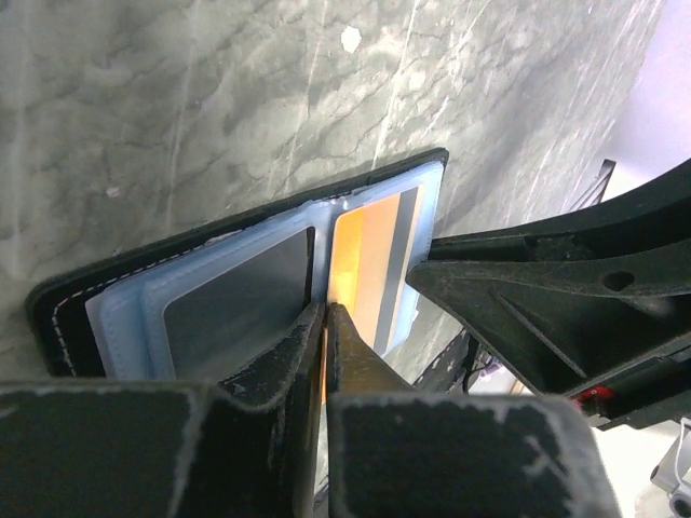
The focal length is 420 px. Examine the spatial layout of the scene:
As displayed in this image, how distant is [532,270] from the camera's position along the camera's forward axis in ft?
0.52

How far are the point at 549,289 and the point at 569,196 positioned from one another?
341mm

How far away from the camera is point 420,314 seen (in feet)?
0.82

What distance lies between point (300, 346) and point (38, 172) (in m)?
0.06

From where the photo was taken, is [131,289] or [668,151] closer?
[131,289]

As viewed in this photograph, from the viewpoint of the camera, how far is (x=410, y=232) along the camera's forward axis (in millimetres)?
175

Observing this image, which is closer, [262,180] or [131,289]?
[131,289]

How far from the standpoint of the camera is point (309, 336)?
10.8 centimetres

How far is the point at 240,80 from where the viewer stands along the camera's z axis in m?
0.10

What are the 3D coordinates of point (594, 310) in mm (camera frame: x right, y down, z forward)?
(93, 18, 157)

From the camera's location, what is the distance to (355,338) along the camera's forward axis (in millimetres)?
108

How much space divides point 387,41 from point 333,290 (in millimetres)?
82

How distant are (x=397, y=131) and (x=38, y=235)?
0.12m

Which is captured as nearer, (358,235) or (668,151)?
(358,235)

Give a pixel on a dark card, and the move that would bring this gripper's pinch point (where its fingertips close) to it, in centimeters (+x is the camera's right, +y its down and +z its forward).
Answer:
[239,295], offset (-3.0, -1.0, -3.4)

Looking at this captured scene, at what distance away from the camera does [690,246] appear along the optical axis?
0.13 m

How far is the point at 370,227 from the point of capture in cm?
15.2

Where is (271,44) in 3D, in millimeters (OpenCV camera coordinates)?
(-17, -51, 99)
